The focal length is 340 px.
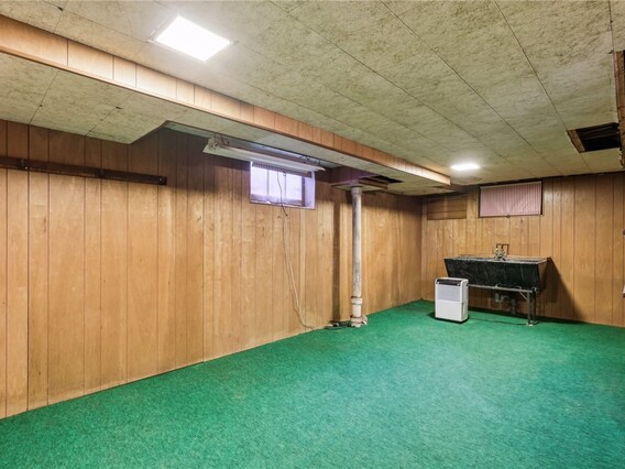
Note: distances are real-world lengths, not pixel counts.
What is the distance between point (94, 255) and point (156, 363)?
112cm

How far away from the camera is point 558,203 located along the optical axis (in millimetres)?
5257

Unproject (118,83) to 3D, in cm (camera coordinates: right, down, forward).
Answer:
(-102, -80, 180)

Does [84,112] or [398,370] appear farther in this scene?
[398,370]

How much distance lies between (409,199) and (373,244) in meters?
1.48

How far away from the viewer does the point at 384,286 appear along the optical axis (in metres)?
5.99

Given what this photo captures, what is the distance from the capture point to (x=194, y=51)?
1711 millimetres

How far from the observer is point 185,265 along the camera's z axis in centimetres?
331

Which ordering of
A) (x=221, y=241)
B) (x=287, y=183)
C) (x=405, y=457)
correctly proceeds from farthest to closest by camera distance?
1. (x=287, y=183)
2. (x=221, y=241)
3. (x=405, y=457)

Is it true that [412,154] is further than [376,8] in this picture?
Yes

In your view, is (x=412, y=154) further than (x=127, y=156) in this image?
Yes

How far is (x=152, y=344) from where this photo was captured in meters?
3.10

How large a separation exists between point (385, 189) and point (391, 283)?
5.88 feet

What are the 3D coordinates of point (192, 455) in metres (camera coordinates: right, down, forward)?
(-0.70, 1.29, 1.98)

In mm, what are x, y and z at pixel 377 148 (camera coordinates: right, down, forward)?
(697, -918, 3588)

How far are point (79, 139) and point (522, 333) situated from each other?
538 cm

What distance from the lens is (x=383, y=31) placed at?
156cm

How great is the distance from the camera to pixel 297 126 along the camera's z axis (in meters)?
2.77

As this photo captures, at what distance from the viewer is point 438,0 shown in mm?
1354

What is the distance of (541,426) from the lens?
7.40 feet

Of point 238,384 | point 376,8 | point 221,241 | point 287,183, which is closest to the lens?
point 376,8

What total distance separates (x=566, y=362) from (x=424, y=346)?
1.38m

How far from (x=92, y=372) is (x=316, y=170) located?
2.87 meters
